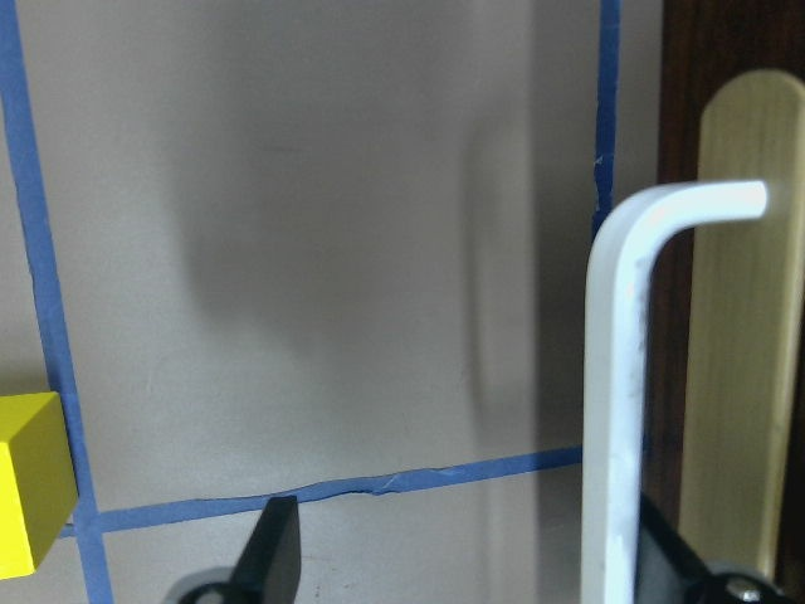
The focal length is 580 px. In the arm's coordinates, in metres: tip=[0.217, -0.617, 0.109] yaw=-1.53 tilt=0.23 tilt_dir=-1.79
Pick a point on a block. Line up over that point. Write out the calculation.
Block: at (38, 478)
Where the gripper would land: (380, 388)
Gap right in the picture ~ -0.133 m
Gap up in the picture ~ -0.013 m
Picture right, in the arm's axes = (cos(yaw), sin(yaw)) = (cos(-1.53), sin(-1.53)) = (0.041, -0.999)
Picture up, in the arm's axes = (-sin(yaw), cos(yaw)) = (0.999, 0.041)
Move = gap right * picture right + gap up * picture up = -0.133 * (0.041, -0.999) + (-0.013) * (0.999, 0.041) = (-0.018, 0.132) m
New position = tip + move = (0.217, -0.617) + (-0.018, 0.132) = (0.199, -0.485) m
Length of the move = sqrt((-0.018)**2 + 0.132**2) = 0.133 m
Already lined up (within 0.02 m)? 0.133 >= 0.02, so no
